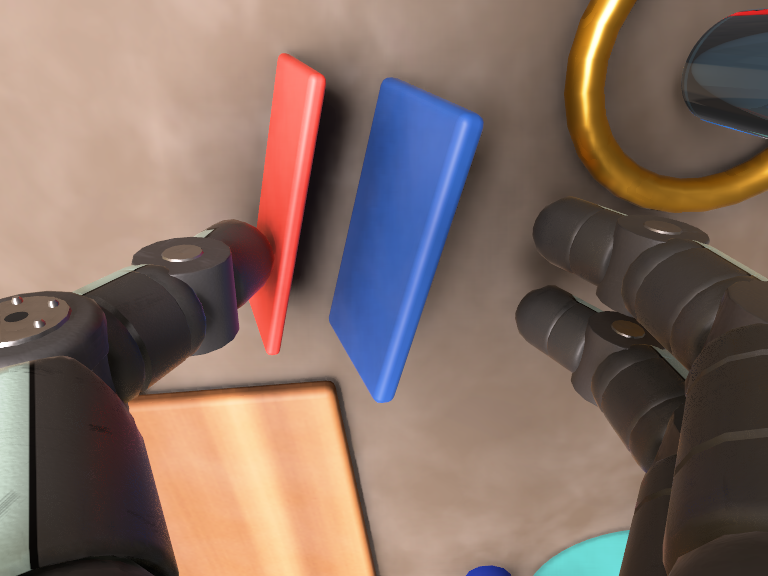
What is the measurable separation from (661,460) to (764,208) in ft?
0.407

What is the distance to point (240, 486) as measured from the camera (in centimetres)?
23.3

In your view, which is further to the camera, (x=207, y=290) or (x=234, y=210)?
(x=234, y=210)

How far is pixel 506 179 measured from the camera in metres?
0.168

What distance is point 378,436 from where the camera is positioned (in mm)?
228

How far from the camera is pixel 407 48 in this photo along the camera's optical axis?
0.150 meters

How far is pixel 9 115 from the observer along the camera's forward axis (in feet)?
0.535

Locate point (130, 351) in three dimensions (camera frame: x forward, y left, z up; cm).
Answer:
(9.8, 5.2, -1.3)

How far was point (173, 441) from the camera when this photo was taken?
0.722 feet

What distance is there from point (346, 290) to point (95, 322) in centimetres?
9.4

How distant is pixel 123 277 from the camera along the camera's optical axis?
108mm

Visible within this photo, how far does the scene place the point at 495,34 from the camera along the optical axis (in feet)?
0.482

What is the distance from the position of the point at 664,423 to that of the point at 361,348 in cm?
9.2

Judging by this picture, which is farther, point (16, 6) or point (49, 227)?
point (49, 227)

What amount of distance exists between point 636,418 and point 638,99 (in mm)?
104

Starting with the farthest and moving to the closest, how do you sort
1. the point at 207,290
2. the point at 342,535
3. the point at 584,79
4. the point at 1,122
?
the point at 342,535, the point at 1,122, the point at 584,79, the point at 207,290

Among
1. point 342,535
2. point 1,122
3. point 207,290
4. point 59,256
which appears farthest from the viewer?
point 342,535

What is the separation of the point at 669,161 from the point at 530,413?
0.119 m

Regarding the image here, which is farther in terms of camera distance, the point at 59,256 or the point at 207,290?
the point at 59,256

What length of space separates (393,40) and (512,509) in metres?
0.227

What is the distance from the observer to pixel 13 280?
0.194 m

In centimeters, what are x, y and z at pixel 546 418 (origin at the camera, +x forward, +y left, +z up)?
(21.9, -7.5, -6.0)

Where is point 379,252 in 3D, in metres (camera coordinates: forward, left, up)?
(0.152, 0.001, 0.011)
